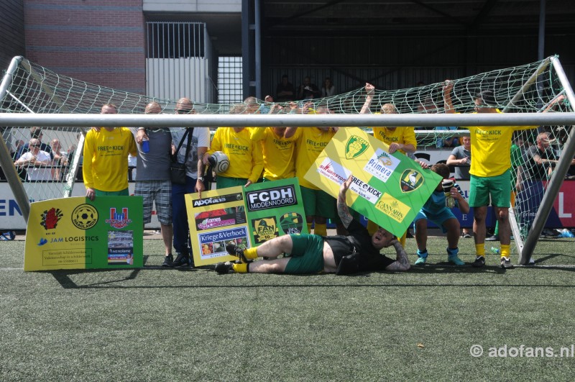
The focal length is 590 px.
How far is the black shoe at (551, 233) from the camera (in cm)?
1015.6
